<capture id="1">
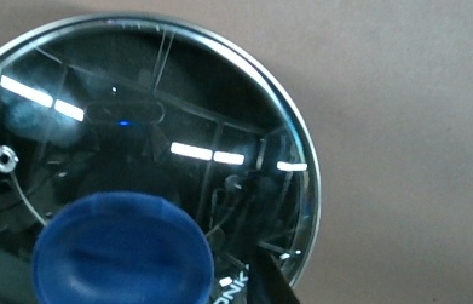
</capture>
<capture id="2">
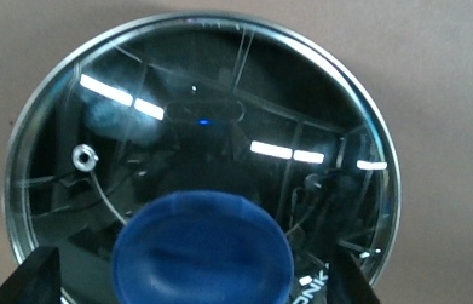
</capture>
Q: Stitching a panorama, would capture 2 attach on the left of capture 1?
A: Yes
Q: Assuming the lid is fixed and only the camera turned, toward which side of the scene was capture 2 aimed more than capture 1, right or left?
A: Left
